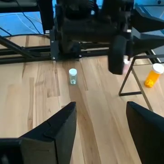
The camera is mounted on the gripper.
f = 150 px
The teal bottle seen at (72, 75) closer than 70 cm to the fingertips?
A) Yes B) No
A) Yes
